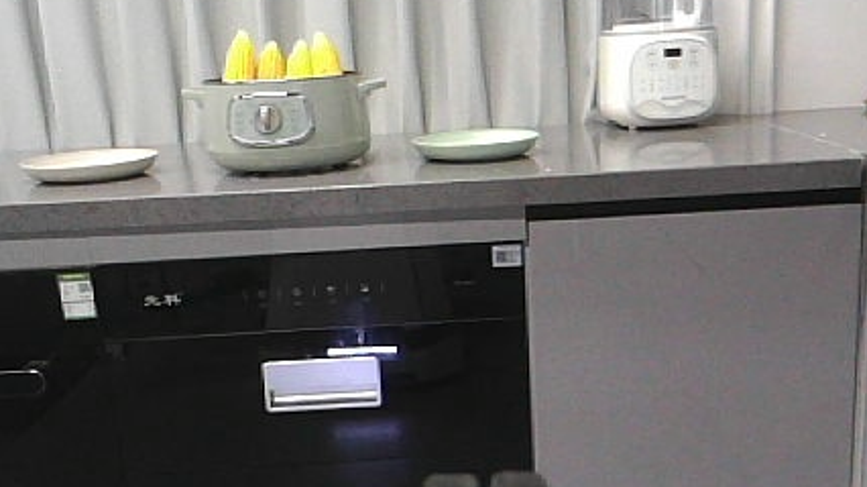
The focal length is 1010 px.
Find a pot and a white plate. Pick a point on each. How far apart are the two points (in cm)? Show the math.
Pot: pixel (263, 125), depth ≈ 139.8 cm
White plate: pixel (94, 164), depth ≈ 148.0 cm
Offset across the image ≈ 26.5 cm
Depth offset = 148.0 - 139.8 = 8.2 cm
Straight-line distance = √(offset across the image² + depth offset²) = √(26.5² + 8.2²) = 27.7 cm
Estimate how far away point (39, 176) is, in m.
1.453
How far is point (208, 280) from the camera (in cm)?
137.1
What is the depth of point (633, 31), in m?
1.724
